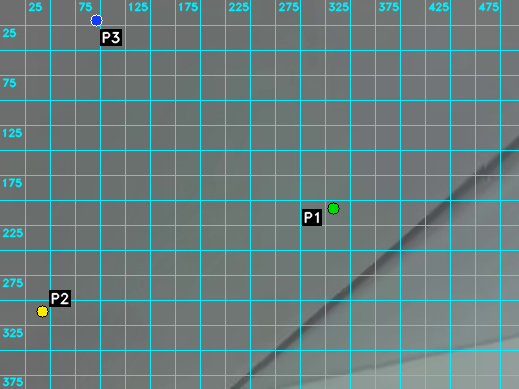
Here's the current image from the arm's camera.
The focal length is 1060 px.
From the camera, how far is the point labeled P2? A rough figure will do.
266 millimetres
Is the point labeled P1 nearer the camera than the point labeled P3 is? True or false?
false
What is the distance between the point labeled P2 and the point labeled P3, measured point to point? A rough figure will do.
104 millimetres
